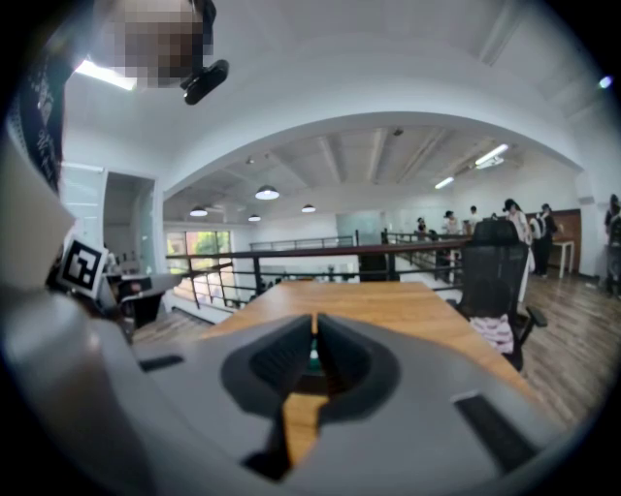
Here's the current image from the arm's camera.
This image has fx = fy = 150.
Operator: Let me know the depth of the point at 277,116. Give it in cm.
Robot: Maybe 119.5 cm.
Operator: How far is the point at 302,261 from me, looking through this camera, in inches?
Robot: Approximately 265.6 in.
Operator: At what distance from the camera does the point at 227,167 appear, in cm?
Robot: Approximately 385.9 cm.
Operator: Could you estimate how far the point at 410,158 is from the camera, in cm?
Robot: The point at 410,158 sits about 388.4 cm away.
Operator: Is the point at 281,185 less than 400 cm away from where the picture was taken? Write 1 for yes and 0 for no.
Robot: 0
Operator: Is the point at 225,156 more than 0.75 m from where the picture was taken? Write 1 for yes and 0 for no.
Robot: 1
